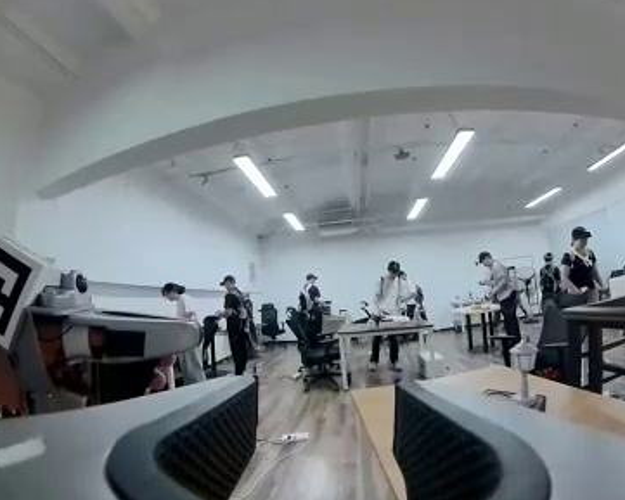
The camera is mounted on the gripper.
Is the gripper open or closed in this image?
The gripper is open.
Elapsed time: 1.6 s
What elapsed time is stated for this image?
1.6 seconds
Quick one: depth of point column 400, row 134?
Roughly 3.99 m from the viewpoint.
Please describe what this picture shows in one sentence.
The picture shows a wide-angle view past two dark textured gripper jaws into a bright white room, where several people, many wearing caps, are standing around tables.
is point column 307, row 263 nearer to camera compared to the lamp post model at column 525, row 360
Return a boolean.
False
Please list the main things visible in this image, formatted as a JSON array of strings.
["gripper jaws", "people", "tables", "office chairs", "ceiling lights", "power strip", "white cable", "small lamp post model", "black-and-white marker"]
